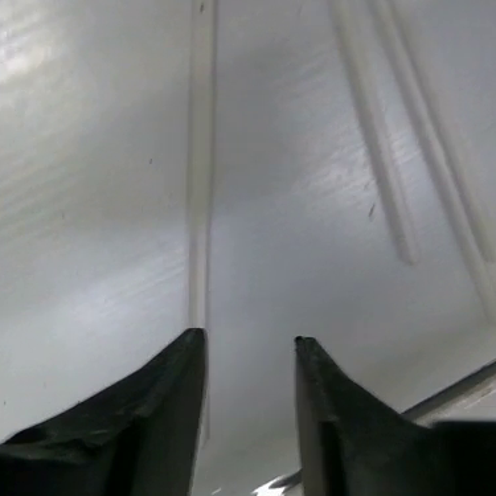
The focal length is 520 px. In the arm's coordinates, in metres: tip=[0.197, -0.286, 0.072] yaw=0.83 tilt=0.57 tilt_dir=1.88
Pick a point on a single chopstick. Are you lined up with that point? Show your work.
Single chopstick: at (199, 162)
Where the gripper would land: (207, 271)
Error right in the image ≈ -0.001 m
Error up in the image ≈ 0.043 m
Image right, in the arm's axes = (cos(yaw), sin(yaw)) = (cos(0.83), sin(0.83)) = (0.675, 0.738)
Image up, in the arm's axes = (-sin(yaw), cos(yaw)) = (-0.738, 0.675)
Move = error right × image right + error up × image up = -0.001 × (0.675, 0.738) + 0.043 × (-0.738, 0.675) = (-0.032, 0.028) m
Goal = tip + move = (0.197, -0.286) + (-0.032, 0.028) = (0.165, -0.258) m
Length of the move = √((-0.032)² + 0.028²) = 0.043 m
Lined up (within 0.02 m)? 0.043 ≥ 0.02, so no
